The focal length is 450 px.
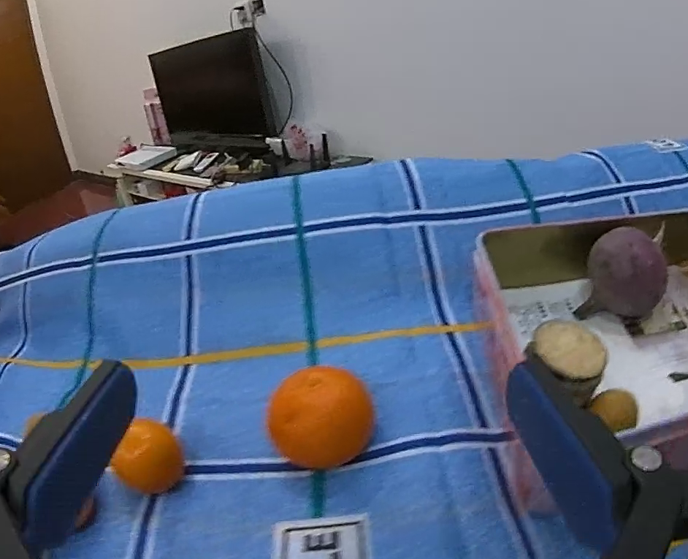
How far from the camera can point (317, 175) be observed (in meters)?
0.313

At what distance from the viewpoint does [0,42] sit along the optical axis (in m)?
2.710

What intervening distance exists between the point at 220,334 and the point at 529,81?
118.1 cm

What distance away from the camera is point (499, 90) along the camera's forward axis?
1166mm

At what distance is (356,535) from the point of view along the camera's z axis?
0.154 m

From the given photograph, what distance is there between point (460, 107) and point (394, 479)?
1.297m

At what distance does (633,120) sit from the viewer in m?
0.961

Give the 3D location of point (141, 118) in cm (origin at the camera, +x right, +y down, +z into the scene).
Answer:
(-126.6, -98.8, 245.3)

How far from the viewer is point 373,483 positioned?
17.5cm

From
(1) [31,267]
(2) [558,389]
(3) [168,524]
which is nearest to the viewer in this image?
(2) [558,389]

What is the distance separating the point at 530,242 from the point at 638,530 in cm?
21.4

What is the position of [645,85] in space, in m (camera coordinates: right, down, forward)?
(0.799, -0.480, 0.889)

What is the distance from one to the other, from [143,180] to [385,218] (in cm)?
207.2

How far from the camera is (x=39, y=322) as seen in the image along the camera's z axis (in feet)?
0.944

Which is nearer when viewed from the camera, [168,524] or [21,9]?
[168,524]

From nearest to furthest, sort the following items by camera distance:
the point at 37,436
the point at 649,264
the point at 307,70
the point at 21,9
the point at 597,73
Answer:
1. the point at 37,436
2. the point at 649,264
3. the point at 597,73
4. the point at 307,70
5. the point at 21,9

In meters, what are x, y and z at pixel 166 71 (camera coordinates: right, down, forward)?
(-0.833, -0.964, 1.813)

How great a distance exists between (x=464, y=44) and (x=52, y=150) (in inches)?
155.83

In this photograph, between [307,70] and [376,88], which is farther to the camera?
[307,70]

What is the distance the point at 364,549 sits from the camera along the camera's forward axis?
0.487 ft

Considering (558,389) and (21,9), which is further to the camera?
(21,9)

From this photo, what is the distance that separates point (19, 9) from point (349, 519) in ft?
15.368

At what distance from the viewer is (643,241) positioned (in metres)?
0.208
